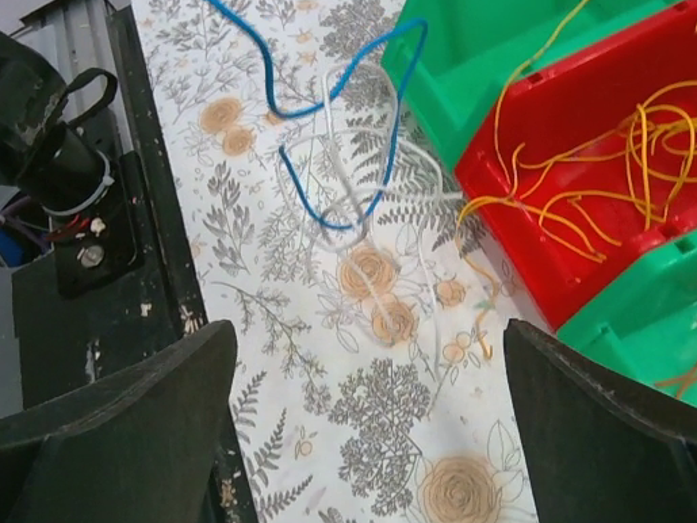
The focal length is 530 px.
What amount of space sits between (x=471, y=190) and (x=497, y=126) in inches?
1.60

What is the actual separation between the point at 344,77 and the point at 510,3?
0.462ft

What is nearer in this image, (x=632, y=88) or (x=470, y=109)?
(x=632, y=88)

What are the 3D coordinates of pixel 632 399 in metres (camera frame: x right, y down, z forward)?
(0.048, 0.023, 0.087)

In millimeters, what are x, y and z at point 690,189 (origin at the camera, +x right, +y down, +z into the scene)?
(206, -44, 308)

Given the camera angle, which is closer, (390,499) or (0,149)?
(390,499)

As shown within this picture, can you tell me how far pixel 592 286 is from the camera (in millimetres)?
248

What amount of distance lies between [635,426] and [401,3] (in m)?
0.468

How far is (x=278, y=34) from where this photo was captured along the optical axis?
1.634 feet

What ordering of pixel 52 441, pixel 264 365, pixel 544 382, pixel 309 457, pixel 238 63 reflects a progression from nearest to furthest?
pixel 52 441, pixel 544 382, pixel 309 457, pixel 264 365, pixel 238 63

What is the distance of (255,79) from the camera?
47.7cm

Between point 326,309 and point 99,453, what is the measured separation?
0.270 meters

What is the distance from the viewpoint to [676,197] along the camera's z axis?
12.14 inches

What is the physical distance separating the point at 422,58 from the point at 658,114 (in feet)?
0.540

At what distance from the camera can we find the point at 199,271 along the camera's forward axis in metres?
0.391

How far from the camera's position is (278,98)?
456 millimetres

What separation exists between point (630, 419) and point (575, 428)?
0.019 meters

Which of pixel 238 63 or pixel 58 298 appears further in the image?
pixel 238 63

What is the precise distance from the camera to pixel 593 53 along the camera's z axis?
281mm

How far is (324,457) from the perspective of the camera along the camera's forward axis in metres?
0.302

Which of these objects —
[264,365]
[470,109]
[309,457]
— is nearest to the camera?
[309,457]

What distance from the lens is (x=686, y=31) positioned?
11.17 inches

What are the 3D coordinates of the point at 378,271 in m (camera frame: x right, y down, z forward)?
(0.020, 0.007, 0.349)
